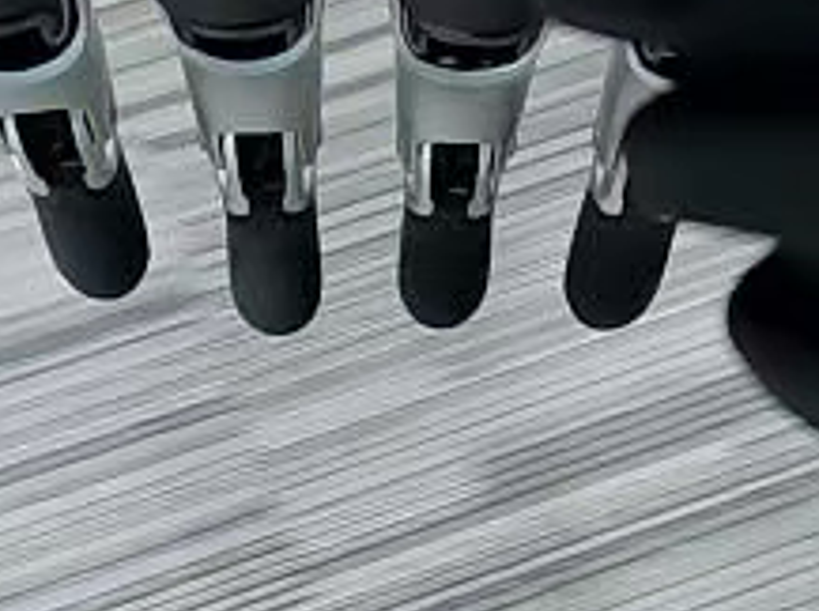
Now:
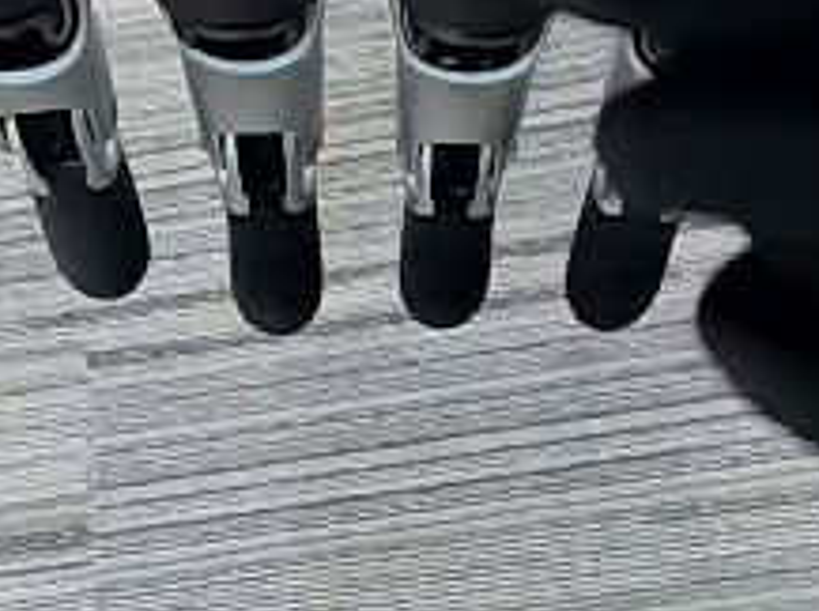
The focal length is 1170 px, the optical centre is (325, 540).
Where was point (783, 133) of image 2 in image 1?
on the gripper
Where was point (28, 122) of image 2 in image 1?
on the gripper
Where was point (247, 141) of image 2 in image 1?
on the gripper
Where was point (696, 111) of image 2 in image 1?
on the gripper
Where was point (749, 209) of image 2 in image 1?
on the gripper
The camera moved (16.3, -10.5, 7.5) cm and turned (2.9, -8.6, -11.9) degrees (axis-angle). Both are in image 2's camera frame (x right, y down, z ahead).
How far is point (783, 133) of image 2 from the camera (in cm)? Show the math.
In image 1: it moves with the camera, so can't triangulate
Estimated depth ≈ 6.3 cm
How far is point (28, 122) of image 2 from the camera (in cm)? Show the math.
In image 1: it moves with the camera, so can't triangulate
Estimated depth ≈ 14.0 cm
